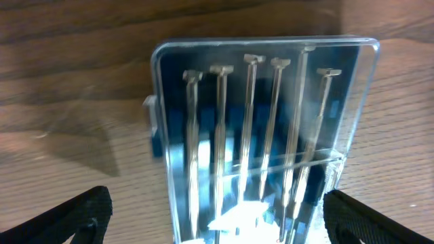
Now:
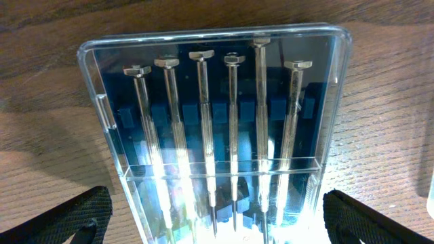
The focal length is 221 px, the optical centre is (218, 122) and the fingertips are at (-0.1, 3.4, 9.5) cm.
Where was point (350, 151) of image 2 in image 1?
[382, 151]
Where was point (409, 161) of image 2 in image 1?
[432, 163]
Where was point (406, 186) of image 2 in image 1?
[427, 186]
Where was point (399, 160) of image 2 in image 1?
[423, 162]
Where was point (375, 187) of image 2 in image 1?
[400, 186]
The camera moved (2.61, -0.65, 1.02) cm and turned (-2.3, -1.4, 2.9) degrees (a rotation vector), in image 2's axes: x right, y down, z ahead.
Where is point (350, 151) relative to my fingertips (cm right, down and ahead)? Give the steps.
Match in image 1: (382, 151)
Lens distortion: small
Without the rotation = (382, 151) rotated by (2.3, 1.4, -2.9) degrees = (391, 134)
Disparity in x = 391 - 350 = 41 px
Pixels from centre = 391 - 218 = 173 px
Depth = (focal length * move right - pixels from centre * move ahead) / disparity = (221 * 2.61 - 173 * 1.02) / 41 = (576.81 - 176.46) / 41 = 400.35 / 41 = 9.8 cm
Right of the camera = (x - centre x) * depth / focal length = (350 - 218) * 9.8 / 221 = 5.9 cm
Down from the camera = (y - centre y) * depth / focal length = (151 - 122) * 9.8 / 221 = 1.3 cm
Offset = (right, down, depth) - fingertips = (5.9, 1.3, 9.8) - (-0.1, 3.4, 9.5) = (6.0, -2.1, 0.3) cm
Would the fingertips close on that exact spot? no
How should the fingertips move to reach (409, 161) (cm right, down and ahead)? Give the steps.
Match in image 1: (432, 163)
Lens distortion: small
Without the rotation = (432, 163) rotated by (2.3, 1.4, -2.9) degrees = (443, 144)
Disparity in x = 443 - 409 = 34 px
Pixels from centre = 443 - 218 = 225 px
Depth = (focal length * move right - pixels from centre * move ahead) / disparity = (221 * 2.61 - 225 * 1.02) / 34 = (576.81 - 229.5) / 34 = 347.31 / 34 = 10.2 cm
Right of the camera: about 9.0 cm
Down from the camera: about 1.8 cm
Offset = (right, down, depth) - fingertips = (9.0, 1.8, 10.2) - (-0.1, 3.4, 9.5) = (9.1, -1.6, 0.7) cm
Would the fingertips close on that exact spot? no
